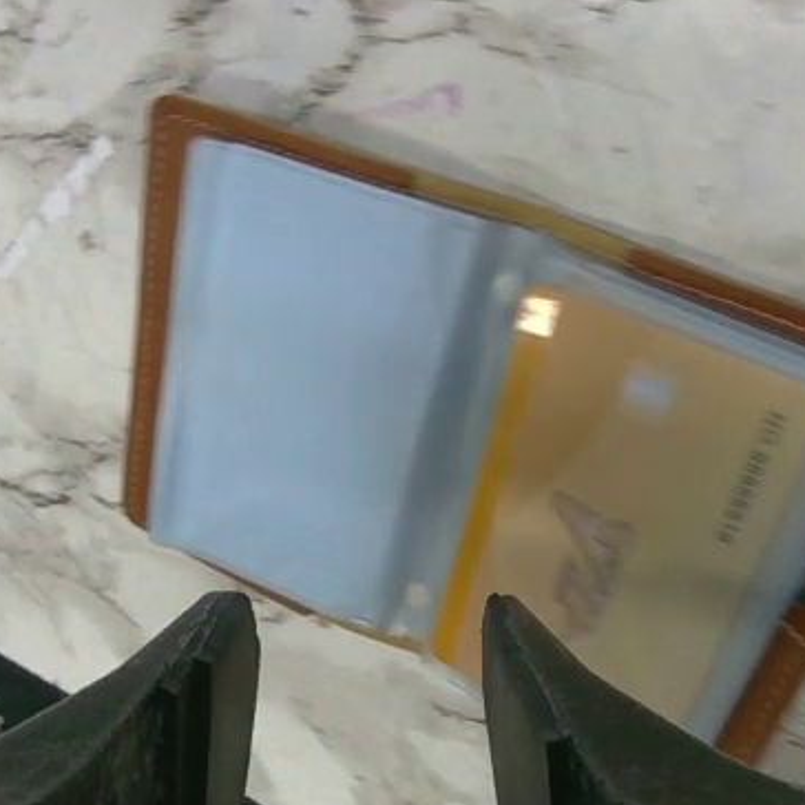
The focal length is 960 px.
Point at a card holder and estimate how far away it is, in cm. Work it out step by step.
Position in the image: (467, 403)
Endpoints: (462, 671), (597, 229)
Size in the image = √((597 − 462)² + (671 − 229)²) = 462 px
True size ≈ 9.4 cm
Depth = focal length × true size ÷ size in the image = 960 × 9.4 ÷ 462 = 19.5 cm
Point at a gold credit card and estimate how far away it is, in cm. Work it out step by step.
Position in the image: (657, 436)
Endpoints: (481, 471), (768, 545)
Size in the image = √((768 − 481)² + (545 − 471)²) = 296 px
True size ≈ 5.4 cm
Depth = focal length × true size ÷ size in the image = 960 × 5.4 ÷ 296 = 17.5 cm
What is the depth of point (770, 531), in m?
0.160
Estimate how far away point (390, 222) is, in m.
0.181
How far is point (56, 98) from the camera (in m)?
0.226
